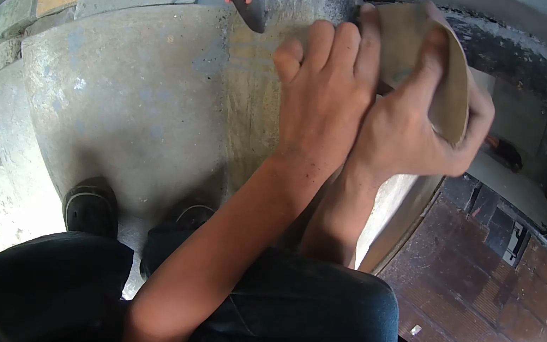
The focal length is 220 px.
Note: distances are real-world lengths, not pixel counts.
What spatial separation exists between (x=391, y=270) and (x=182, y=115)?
69.2 cm

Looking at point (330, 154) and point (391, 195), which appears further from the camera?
point (391, 195)

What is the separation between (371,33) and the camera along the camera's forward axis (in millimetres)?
131

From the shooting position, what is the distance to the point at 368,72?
5.21 inches

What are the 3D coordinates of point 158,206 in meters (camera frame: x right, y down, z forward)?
(-0.222, 0.073, 0.376)

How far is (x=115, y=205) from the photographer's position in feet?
1.021

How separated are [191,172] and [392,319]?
1.216 feet

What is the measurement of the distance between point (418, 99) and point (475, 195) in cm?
74.2

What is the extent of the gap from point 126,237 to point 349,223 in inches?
16.90

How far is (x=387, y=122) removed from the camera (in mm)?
121

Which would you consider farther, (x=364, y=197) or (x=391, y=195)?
(x=391, y=195)

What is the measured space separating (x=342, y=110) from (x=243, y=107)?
17.1cm

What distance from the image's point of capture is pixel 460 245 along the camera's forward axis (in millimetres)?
462

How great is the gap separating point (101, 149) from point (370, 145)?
0.362m

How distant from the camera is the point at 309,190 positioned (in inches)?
7.16

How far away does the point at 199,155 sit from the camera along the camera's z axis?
0.368 m

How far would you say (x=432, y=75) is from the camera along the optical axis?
95 millimetres

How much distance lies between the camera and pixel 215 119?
34.8cm

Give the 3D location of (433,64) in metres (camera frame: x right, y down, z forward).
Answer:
(0.096, -0.062, 0.092)

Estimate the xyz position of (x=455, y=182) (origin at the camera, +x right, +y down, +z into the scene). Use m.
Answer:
(0.639, 0.054, 0.563)
